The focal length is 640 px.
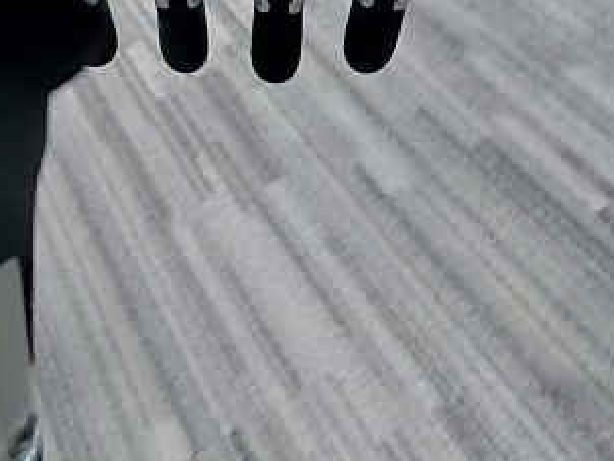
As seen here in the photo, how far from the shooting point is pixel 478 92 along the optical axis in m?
0.785

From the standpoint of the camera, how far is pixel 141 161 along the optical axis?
831mm

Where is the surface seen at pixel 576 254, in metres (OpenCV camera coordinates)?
(0.261, 0.025, 0.665)

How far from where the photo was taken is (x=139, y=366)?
26.89 inches

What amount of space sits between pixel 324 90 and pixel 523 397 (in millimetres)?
437

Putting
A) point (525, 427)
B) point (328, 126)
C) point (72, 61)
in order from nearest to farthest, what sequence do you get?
1. point (72, 61)
2. point (525, 427)
3. point (328, 126)

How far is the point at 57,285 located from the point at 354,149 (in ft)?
1.298

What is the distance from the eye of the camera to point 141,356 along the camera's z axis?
68.9 cm

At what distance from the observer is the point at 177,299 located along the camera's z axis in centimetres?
71.7

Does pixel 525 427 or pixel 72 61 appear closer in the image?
pixel 72 61

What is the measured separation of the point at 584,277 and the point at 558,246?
0.039 m

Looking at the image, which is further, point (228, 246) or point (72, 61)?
point (228, 246)

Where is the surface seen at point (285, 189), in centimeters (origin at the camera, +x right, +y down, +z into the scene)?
(-2.7, -4.8, 76.7)

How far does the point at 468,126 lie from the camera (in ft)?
2.506

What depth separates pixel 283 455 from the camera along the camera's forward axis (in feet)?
1.997

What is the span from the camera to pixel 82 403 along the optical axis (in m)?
0.672

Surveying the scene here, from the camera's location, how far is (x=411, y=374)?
630 millimetres

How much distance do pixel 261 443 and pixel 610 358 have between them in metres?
0.329

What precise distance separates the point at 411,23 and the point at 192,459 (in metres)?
0.601

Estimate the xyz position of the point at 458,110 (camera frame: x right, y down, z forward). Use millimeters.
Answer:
(173, -139, 778)

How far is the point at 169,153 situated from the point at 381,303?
34.7cm

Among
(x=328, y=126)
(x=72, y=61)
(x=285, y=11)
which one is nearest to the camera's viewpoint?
(x=72, y=61)

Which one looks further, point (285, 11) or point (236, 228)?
point (236, 228)
